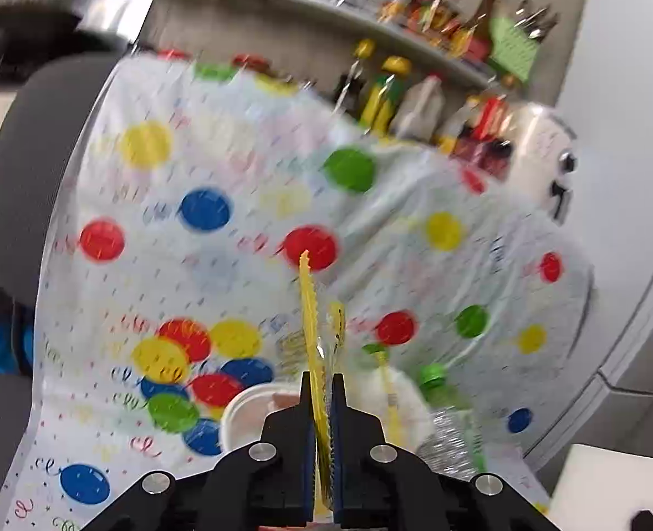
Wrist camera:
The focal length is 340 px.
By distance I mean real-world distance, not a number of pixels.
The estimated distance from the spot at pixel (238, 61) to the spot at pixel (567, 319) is 748mm.
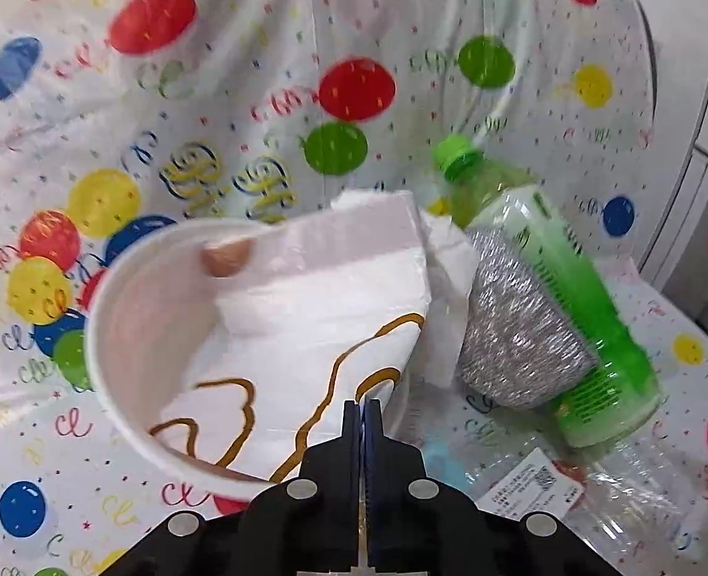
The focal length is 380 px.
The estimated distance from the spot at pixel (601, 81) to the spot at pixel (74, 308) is 451mm.
